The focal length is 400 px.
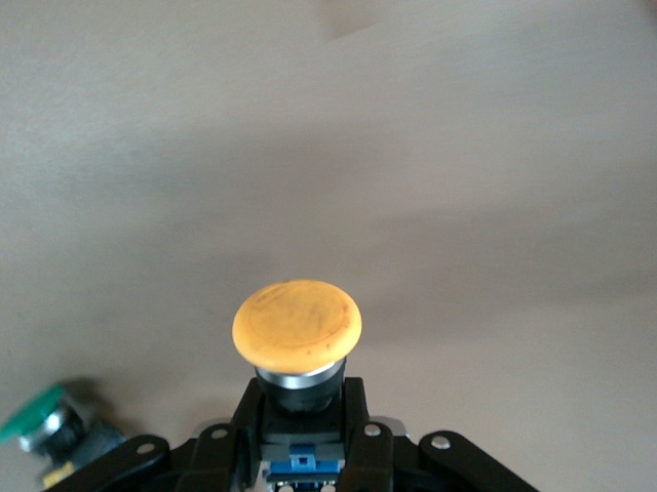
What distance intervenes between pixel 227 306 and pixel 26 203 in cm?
11.8

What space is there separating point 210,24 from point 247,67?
2.3 centimetres

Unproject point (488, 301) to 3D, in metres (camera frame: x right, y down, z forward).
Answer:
(0.086, 0.028, 0.217)

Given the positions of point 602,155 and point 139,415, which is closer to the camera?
point 602,155

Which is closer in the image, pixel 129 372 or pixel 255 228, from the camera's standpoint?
pixel 255 228

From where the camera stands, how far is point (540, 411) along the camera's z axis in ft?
0.798

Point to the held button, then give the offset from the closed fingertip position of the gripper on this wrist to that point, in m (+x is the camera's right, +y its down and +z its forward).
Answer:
(296, 327), offset (0.000, -0.040, -0.050)

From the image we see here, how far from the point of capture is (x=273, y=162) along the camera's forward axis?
0.194m

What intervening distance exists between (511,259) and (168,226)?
0.592 ft

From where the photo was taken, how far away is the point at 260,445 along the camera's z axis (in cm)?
12.8

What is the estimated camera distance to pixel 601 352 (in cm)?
22.5

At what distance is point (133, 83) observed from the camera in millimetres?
183

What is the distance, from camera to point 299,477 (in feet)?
0.425

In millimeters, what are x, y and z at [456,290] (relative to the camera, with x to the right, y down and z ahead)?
(67, 22, 215)

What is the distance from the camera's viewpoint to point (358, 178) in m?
0.195

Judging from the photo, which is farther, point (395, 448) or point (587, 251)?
point (587, 251)

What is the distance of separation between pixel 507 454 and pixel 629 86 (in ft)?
0.731

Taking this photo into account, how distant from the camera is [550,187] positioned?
191 millimetres
